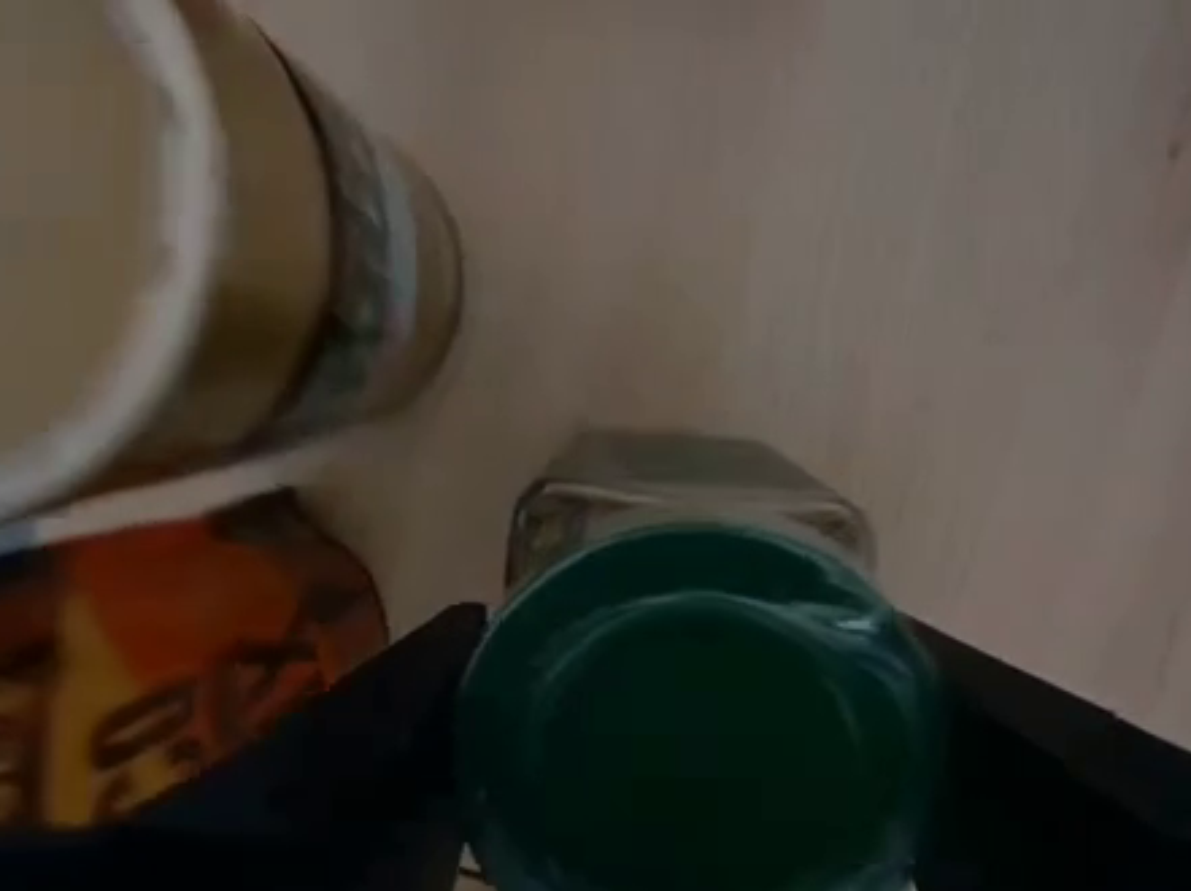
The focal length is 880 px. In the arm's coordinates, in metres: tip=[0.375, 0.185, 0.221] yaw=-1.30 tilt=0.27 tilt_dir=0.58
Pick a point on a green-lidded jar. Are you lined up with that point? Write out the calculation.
Green-lidded jar: at (698, 733)
Going straight down, the gripper lands at: (676, 646)
Offset right in the image ≈ 0.001 m
Offset up in the image ≈ 0.001 m
Image right, in the arm's axes = (cos(yaw), sin(yaw)) = (cos(-1.30), sin(-1.30)) = (0.267, -0.964)
Image up, in the arm's axes = (-sin(yaw), cos(yaw)) = (0.964, 0.267)
Move = offset right × image right + offset up × image up = 0.001 × (0.267, -0.964) + 0.001 × (0.964, 0.267) = (0.001, -0.001) m
New position = tip + move = (0.375, 0.185) + (0.001, -0.001) = (0.376, 0.184) m
Length of the move = √(0.001² + (-0.001)²) = 0.001 m
Lined up (within 0.02 m)? 0.001 < 0.02, so yes
